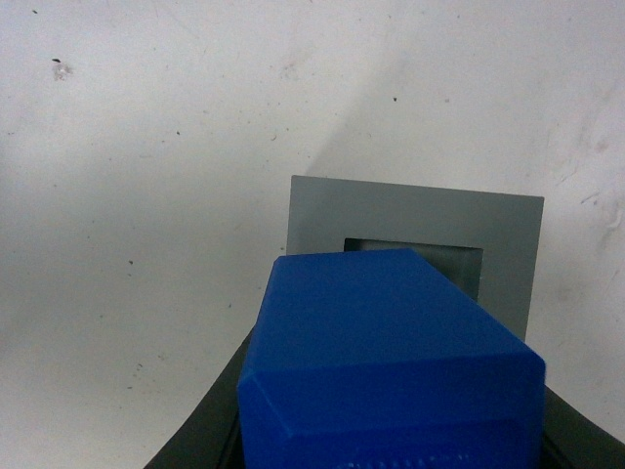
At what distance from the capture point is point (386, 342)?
0.065 metres

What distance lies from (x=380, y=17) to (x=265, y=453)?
0.206 metres

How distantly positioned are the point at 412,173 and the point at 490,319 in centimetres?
14.5

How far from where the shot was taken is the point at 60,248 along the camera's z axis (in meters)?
0.202

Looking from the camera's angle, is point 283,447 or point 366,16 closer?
point 283,447

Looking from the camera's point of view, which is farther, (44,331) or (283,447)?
(44,331)

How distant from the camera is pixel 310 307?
0.081 m

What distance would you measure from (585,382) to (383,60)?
0.217 metres

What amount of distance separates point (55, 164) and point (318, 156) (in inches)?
5.34

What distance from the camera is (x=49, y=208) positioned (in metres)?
0.200

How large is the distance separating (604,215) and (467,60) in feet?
0.380

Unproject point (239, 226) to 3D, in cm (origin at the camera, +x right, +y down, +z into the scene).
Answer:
(-3.9, -0.7, 20.5)

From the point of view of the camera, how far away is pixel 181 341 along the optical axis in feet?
0.686

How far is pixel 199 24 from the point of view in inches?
7.66

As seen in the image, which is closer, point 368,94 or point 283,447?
point 283,447

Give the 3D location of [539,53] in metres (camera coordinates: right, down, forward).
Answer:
(0.119, -0.098, 0.203)

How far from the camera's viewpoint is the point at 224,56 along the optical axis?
19.6 centimetres

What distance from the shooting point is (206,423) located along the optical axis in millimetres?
66

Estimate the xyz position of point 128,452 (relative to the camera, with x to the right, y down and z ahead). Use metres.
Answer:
(-0.103, 0.119, 0.215)

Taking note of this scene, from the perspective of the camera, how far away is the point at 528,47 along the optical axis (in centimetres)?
20.3

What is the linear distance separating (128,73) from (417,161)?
155 mm
